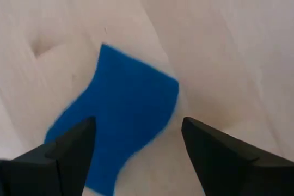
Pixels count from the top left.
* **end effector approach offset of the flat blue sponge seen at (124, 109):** 26 mm
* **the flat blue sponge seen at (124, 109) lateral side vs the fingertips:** left
